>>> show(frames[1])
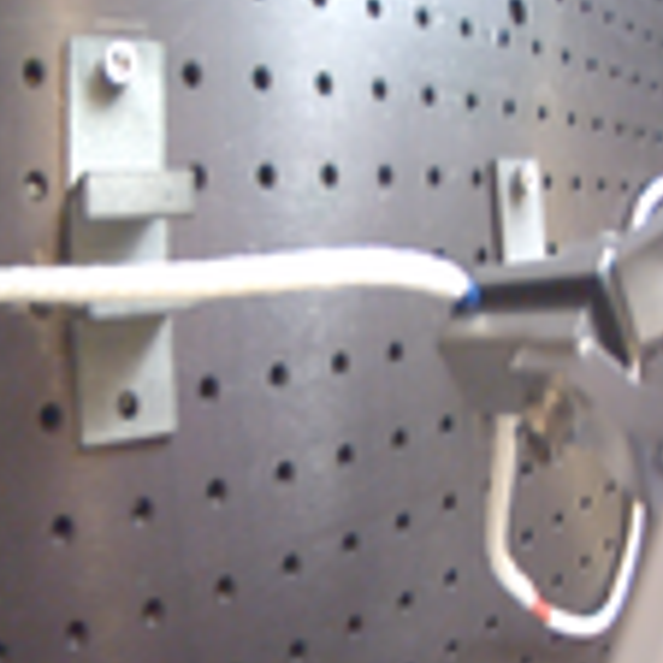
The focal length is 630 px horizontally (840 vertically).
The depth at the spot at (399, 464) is 231 mm.
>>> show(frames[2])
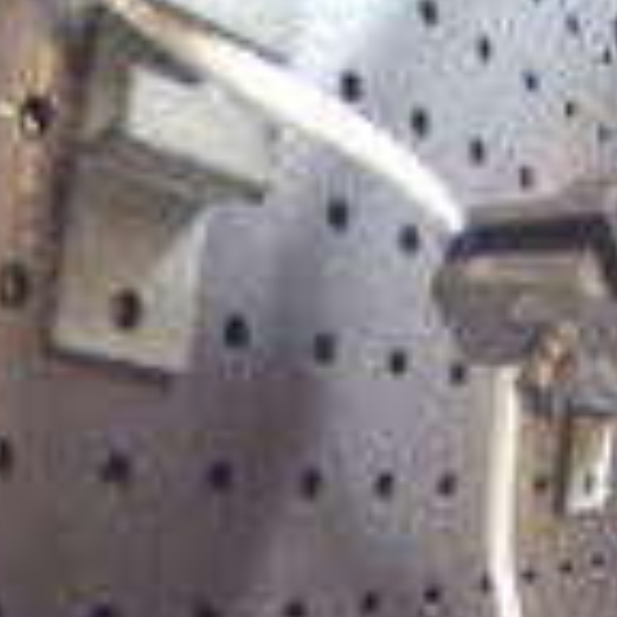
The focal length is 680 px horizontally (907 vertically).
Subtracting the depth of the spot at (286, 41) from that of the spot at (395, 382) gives 56 mm.
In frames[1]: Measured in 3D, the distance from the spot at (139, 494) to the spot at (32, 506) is 32 mm.
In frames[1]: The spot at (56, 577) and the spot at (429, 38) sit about 200 mm from each other.
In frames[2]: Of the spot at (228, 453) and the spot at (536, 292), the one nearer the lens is the spot at (536, 292).
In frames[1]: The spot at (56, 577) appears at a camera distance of 162 mm.
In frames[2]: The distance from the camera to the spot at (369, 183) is 168 mm.
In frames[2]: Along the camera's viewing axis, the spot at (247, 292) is 148 mm out.
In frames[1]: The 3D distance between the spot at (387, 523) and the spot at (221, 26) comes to 145 mm.
